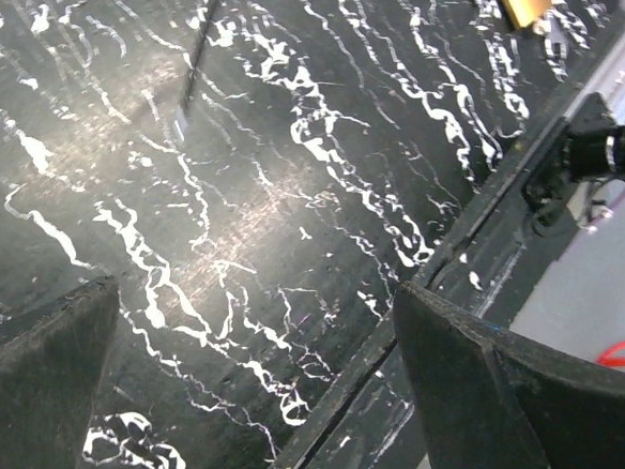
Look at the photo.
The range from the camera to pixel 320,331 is 18.3 inches.
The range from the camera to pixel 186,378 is 15.6 inches.
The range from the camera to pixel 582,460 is 2.6 inches.
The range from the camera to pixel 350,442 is 19.2 inches.
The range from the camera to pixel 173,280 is 15.3 inches.
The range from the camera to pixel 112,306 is 5.7 inches.
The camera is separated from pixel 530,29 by 24.0 inches.
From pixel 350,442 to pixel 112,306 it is 16.1 inches.
